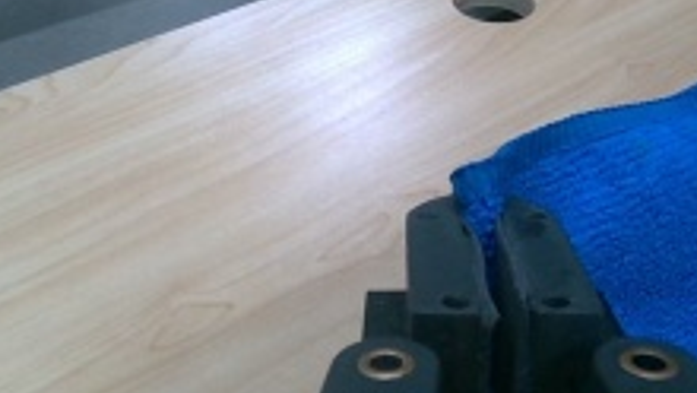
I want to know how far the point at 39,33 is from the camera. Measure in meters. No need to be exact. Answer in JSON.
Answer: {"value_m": 1.49}
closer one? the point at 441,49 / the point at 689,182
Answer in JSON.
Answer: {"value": "point at 689,182"}
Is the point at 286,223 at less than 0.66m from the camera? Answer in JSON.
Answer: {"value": true}
